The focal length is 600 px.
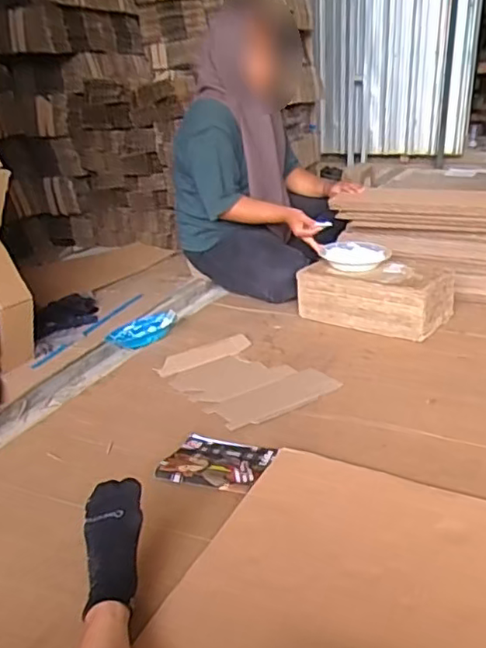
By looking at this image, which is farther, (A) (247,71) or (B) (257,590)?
(A) (247,71)

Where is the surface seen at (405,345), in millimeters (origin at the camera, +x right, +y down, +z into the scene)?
(428, 62, 1560)

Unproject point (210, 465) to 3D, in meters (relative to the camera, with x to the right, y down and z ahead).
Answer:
(-0.063, 0.274, 1.131)

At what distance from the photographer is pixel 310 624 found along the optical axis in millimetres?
782

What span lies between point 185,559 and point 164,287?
1.28 m

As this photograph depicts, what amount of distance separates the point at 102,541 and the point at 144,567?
0.12 meters

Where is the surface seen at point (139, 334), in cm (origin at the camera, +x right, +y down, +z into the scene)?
(-29.0, 3.8, 173.0)

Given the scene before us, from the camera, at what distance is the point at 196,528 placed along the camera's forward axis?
38.88 inches

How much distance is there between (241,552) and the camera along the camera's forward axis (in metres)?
0.89

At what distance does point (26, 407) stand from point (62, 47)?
1.58 meters

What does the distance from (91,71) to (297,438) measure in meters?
1.91

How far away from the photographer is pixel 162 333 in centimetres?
173.3

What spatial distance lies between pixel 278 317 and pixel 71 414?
0.71m

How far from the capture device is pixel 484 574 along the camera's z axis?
82.9cm

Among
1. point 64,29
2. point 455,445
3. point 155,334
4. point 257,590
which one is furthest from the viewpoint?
point 64,29

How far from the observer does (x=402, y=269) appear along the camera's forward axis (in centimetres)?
165.5

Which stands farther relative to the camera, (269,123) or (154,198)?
(154,198)

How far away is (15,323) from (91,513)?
835 mm

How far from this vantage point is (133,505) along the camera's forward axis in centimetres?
83.2

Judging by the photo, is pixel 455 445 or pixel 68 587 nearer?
pixel 68 587

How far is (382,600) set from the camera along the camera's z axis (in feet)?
2.66

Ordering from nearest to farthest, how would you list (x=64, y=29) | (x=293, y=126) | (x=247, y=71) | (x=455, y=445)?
1. (x=455, y=445)
2. (x=247, y=71)
3. (x=64, y=29)
4. (x=293, y=126)

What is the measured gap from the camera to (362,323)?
64.76 inches
